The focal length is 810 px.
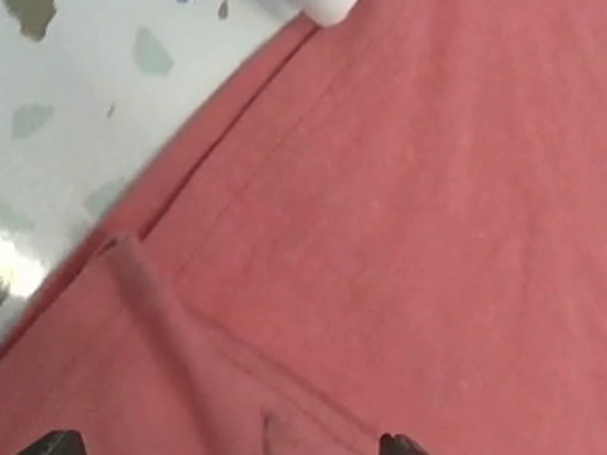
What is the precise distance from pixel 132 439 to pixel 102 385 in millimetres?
18

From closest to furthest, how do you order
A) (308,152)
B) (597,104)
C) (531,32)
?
1. (308,152)
2. (531,32)
3. (597,104)

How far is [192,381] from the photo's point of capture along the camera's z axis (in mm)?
228

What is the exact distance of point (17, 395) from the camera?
201mm

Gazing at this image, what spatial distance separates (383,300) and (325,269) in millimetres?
26

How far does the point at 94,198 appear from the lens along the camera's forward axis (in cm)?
21.4

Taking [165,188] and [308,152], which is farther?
[308,152]

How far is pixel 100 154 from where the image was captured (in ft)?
0.705

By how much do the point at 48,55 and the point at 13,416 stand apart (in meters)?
0.092

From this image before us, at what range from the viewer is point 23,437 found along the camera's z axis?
201 mm

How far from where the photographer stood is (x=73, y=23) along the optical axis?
0.210 m

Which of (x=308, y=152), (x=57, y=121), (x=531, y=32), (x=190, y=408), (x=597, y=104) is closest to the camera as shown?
(x=57, y=121)

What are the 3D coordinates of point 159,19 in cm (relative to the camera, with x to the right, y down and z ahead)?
(-3.9, -5.5, 22.3)

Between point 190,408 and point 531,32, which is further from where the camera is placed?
point 531,32

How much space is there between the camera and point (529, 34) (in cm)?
29.8

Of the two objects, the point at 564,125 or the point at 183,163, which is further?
the point at 564,125

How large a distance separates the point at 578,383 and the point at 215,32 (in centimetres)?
20.1

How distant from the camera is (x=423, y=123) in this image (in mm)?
274

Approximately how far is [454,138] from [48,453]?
0.195m

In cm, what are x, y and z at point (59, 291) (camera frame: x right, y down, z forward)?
(-6.4, 1.7, 21.0)

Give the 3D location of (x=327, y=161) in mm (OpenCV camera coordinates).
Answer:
(7, -20, 253)

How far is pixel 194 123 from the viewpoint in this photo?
0.229 m

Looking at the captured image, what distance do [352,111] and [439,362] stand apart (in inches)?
3.64
